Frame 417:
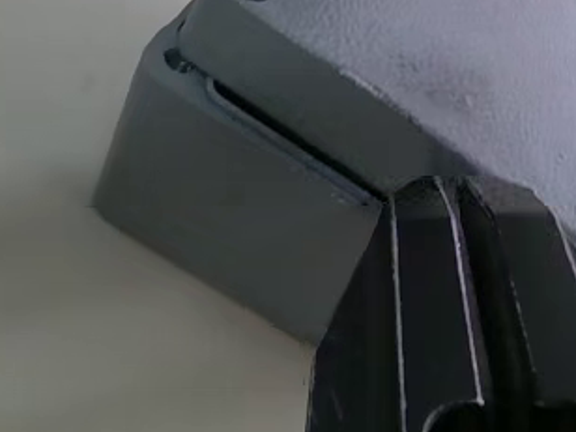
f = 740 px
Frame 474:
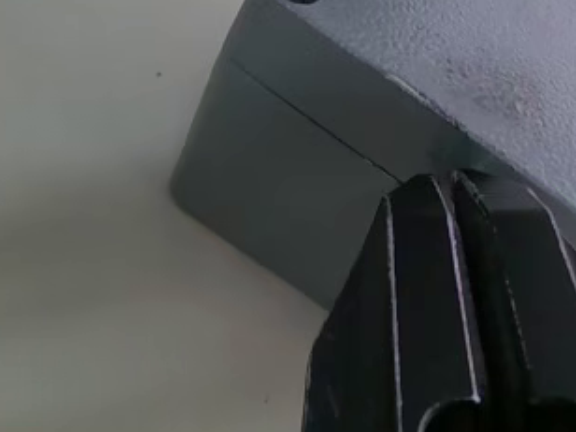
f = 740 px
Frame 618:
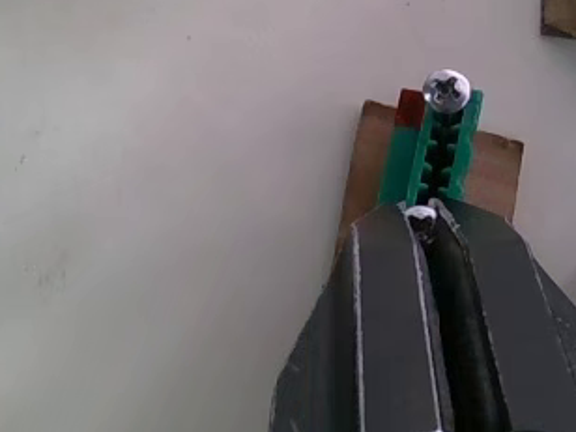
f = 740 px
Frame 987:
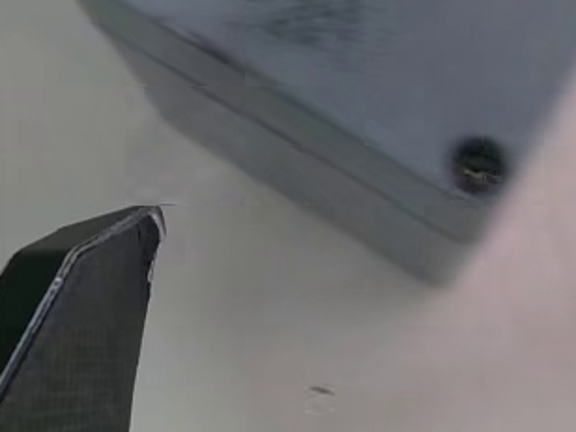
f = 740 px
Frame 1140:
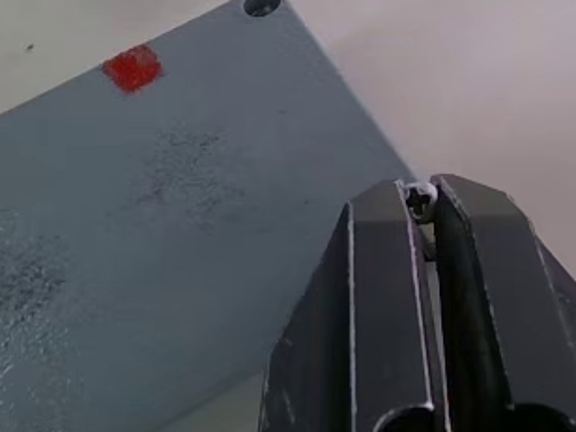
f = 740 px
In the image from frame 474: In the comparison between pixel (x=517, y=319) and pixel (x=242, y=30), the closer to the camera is pixel (x=517, y=319).
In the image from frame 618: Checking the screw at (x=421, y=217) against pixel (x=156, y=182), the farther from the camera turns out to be pixel (x=156, y=182).
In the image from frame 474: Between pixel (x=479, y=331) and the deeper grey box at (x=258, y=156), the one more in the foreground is pixel (x=479, y=331).
